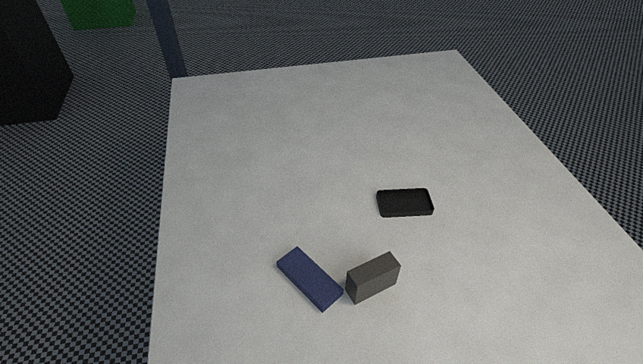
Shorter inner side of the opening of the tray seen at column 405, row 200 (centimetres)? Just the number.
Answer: 5.7
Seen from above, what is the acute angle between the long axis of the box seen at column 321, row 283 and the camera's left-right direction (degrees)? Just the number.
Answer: 47
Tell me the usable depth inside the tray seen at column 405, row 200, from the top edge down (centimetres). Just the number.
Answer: 1.1
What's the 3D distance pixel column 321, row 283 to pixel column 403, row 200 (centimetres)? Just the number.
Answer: 25.8
